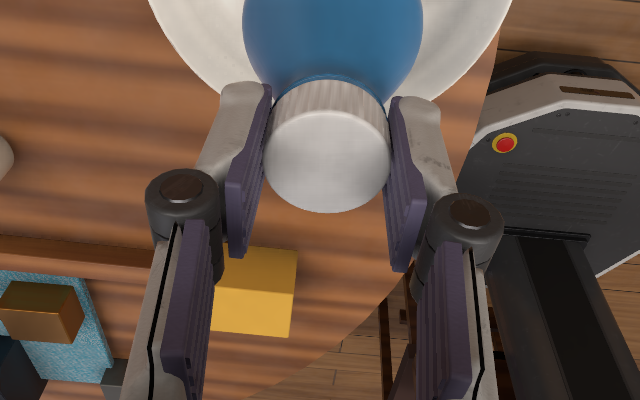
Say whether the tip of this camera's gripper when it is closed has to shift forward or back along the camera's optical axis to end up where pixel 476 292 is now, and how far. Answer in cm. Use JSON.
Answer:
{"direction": "back", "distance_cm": 4.6}

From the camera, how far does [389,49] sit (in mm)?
160

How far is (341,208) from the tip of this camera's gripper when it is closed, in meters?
0.015

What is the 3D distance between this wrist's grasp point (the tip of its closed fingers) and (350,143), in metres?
0.012

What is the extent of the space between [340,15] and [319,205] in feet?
0.195

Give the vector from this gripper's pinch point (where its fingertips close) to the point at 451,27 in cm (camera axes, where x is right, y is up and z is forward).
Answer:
(7.9, 9.3, 17.1)

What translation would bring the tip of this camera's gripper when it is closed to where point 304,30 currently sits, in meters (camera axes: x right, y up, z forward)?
(-0.006, 0.039, 0.017)

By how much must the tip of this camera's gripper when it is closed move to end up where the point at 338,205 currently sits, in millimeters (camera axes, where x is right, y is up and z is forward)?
(3, -13, 3)

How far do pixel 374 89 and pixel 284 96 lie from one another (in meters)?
0.032

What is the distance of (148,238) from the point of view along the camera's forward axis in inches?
19.21

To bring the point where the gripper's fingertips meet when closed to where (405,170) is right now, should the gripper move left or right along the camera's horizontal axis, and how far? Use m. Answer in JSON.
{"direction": "right", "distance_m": 0.018}

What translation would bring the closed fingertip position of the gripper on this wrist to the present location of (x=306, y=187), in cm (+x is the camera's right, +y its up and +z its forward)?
(-0.5, -0.9, 0.0)

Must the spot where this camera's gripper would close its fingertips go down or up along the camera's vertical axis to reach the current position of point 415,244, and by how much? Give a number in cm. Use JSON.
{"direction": "down", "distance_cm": 2.3}

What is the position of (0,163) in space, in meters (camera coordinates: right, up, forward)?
(-0.257, 0.029, 0.404)

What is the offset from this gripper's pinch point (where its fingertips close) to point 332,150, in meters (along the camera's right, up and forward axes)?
(0.001, 0.001, -0.009)

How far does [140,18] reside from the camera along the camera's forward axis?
34.1cm

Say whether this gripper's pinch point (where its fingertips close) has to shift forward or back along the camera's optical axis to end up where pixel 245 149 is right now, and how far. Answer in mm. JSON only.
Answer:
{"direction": "back", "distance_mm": 21}

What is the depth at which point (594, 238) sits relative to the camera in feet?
3.774

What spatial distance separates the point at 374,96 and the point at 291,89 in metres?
0.023

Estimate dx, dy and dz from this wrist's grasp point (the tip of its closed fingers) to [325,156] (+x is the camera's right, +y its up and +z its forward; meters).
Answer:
(0.000, -0.001, -0.008)
